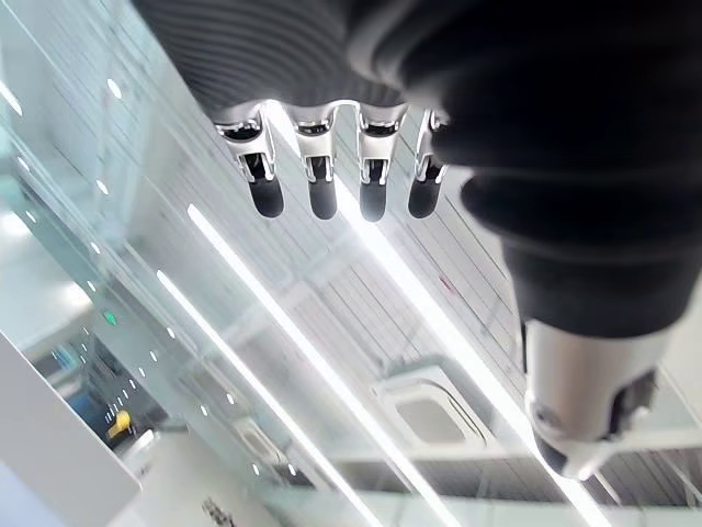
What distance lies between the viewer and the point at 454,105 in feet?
0.18

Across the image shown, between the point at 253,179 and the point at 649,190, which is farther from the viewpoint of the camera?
the point at 253,179

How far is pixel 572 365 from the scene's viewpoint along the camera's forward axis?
65 mm

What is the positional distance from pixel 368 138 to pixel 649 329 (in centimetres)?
10.1

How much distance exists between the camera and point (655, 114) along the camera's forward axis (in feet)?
0.14

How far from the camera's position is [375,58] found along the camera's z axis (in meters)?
0.06

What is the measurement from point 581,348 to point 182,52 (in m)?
0.10

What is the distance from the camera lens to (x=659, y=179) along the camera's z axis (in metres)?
0.04

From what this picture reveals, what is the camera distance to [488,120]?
0.05m

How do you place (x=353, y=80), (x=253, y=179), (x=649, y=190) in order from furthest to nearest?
(x=253, y=179) → (x=353, y=80) → (x=649, y=190)

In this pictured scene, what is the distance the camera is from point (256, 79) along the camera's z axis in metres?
0.07

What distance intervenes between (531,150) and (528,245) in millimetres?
15

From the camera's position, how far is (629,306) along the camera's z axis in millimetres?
55

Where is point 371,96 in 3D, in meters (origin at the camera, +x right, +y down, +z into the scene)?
(0.003, -0.043, 0.080)

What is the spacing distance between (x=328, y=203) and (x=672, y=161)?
13.6cm

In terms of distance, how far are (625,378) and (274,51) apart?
0.296 ft

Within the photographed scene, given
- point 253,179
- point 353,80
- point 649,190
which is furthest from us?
point 253,179

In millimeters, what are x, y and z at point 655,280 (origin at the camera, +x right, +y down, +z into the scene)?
(46, 1, 52)

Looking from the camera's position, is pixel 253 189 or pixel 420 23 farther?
pixel 253 189

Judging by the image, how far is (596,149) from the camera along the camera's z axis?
0.04m

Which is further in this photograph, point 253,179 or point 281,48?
point 253,179

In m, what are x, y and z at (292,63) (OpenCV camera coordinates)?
(-0.013, -0.041, 0.064)

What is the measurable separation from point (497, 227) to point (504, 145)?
0.01 metres
